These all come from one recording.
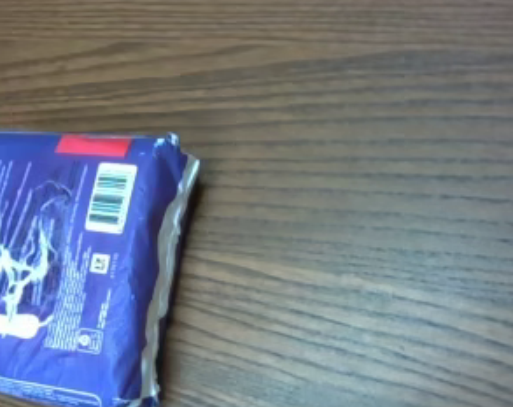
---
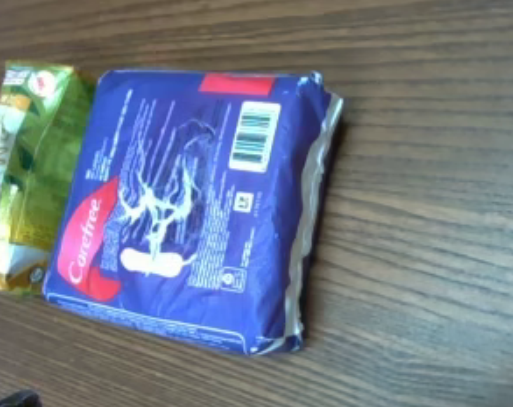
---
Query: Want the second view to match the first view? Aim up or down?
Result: up
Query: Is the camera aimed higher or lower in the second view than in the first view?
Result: lower
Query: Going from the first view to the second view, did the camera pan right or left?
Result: left
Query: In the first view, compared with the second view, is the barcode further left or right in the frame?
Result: left
